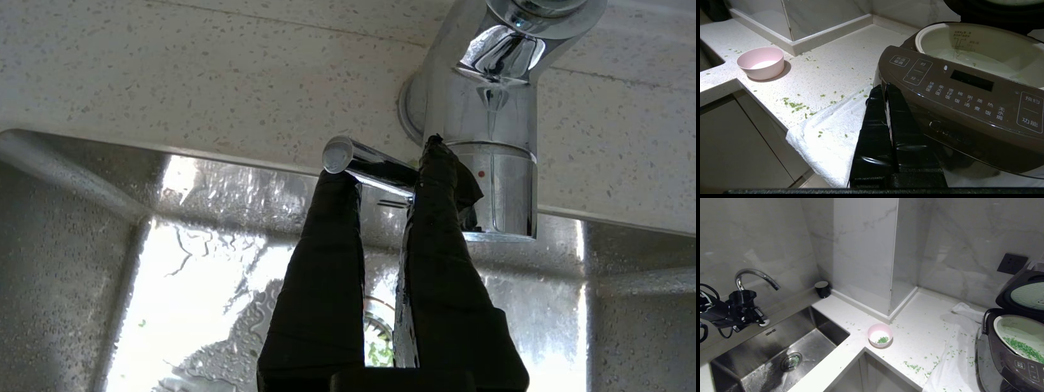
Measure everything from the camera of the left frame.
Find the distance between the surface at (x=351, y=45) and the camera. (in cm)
23.6cm

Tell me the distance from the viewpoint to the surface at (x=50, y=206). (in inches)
10.1in

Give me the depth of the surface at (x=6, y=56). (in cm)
22.3cm

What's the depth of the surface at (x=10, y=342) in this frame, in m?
0.241m

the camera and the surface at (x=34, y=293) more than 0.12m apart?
yes

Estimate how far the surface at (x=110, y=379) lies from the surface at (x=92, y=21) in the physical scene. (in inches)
12.0in

